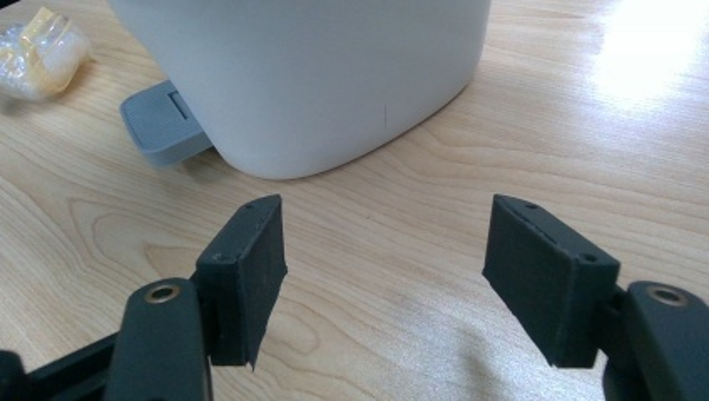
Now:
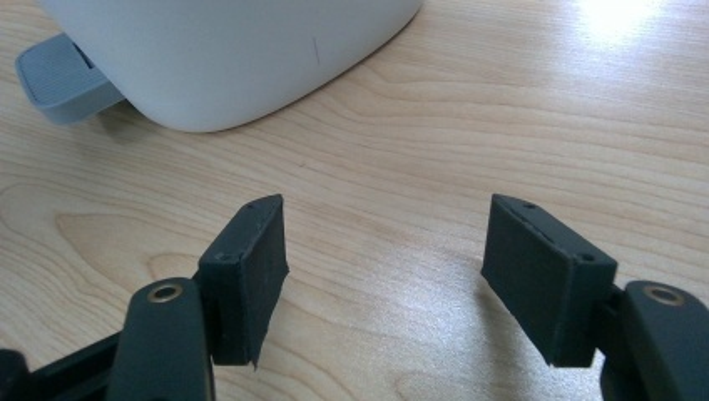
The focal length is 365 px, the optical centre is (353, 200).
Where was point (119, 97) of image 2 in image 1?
[208, 144]
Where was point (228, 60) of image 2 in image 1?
[312, 123]
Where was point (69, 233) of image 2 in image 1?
[156, 263]
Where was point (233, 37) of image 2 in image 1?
[320, 105]
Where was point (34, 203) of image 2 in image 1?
[125, 232]
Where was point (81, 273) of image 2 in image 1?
hidden
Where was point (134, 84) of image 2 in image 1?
[228, 137]
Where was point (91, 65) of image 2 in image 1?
[185, 115]
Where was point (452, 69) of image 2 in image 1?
[503, 136]
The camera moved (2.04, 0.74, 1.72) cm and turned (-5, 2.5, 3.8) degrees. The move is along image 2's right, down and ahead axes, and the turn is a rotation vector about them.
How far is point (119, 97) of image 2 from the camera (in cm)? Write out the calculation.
Match in image 1: (208, 144)
Lens distortion: small
With the camera's turn undone = (208, 144) rotated by (5, -2.5, -3.8) degrees = (182, 120)
Shift in x = 182 - 119 = 63 px
Pixels from centre = 182 - 353 = -171 px
Depth = (focal length * move right - pixels from centre * move ahead) / shift = (365 * 2.04 - (-171) * 1.72) / 63 = (744.6 - (-294.12)) / 63 = 1038.72 / 63 = 16.5 cm
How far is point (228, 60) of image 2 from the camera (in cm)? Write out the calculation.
Match in image 1: (312, 123)
Lens distortion: small
With the camera's turn undone = (312, 123) rotated by (5, -2.5, -3.8) degrees = (288, 92)
Shift in x = 288 - 228 = 60 px
Pixels from centre = 288 - 353 = -65 px
Depth = (focal length * move right - pixels from centre * move ahead) / shift = (365 * 2.04 - (-65) * 1.72) / 60 = (744.6 - (-111.8)) / 60 = 856.4 / 60 = 14.3 cm
